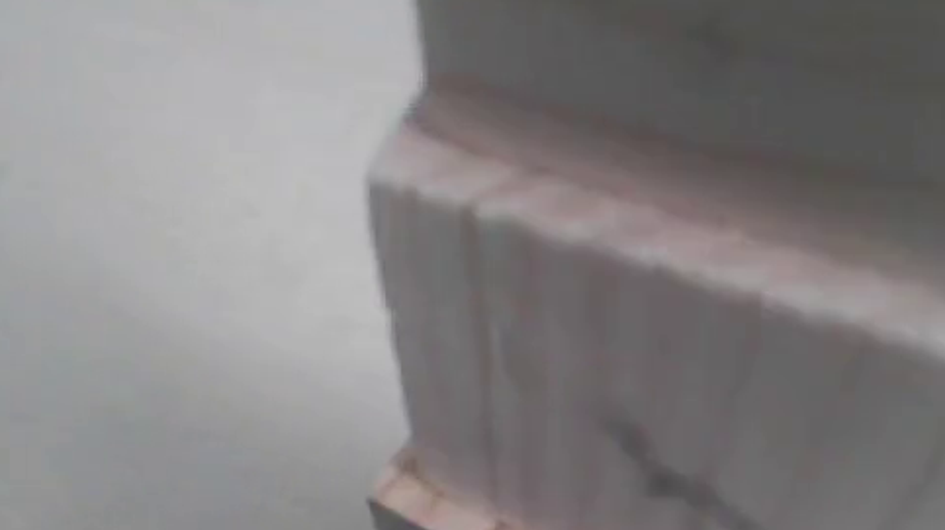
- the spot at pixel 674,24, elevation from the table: 20.5 cm
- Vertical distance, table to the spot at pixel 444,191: 19.1 cm
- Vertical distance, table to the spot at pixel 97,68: 0.0 cm
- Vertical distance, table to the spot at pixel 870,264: 19.2 cm
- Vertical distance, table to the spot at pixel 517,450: 16.2 cm
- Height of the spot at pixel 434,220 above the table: 18.8 cm
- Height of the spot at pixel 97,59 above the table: 0.0 cm
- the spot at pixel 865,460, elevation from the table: 17.7 cm
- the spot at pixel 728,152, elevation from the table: 19.8 cm
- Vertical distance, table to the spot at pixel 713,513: 16.4 cm
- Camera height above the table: 23.7 cm
